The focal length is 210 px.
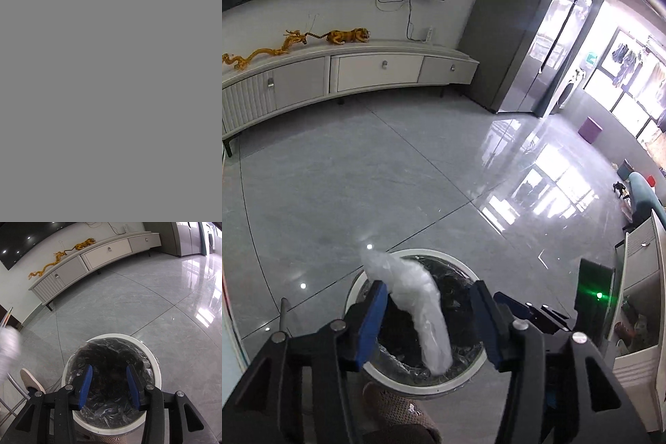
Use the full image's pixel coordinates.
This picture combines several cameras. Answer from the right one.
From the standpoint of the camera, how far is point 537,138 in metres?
1.654

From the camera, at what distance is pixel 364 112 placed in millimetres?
1046

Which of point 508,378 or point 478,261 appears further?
point 478,261

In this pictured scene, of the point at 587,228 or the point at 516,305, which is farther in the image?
the point at 587,228

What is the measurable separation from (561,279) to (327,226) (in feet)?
3.145

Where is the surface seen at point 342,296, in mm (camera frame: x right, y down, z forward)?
(-279, 204, 506)

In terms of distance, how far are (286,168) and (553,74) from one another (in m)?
2.432

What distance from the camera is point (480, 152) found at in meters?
1.135

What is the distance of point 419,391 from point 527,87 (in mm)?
2117

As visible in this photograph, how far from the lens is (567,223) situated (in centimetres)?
105.8

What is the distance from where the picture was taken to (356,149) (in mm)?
850

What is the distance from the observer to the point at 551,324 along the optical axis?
19.0 centimetres

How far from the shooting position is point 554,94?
186.7 centimetres

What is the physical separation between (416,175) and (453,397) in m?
0.816

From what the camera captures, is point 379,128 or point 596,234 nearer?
point 379,128

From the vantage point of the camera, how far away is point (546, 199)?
1112 mm

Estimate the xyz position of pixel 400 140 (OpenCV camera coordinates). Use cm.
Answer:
(-21.2, -41.2, 97.7)

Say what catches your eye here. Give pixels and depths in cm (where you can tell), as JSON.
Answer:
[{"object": "long white TV cabinet", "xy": [336, 75], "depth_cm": 78.2}, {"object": "white round trash bin", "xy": [359, 290], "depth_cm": 29.0}, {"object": "crumpled white plastic wrap", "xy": [419, 301]}]
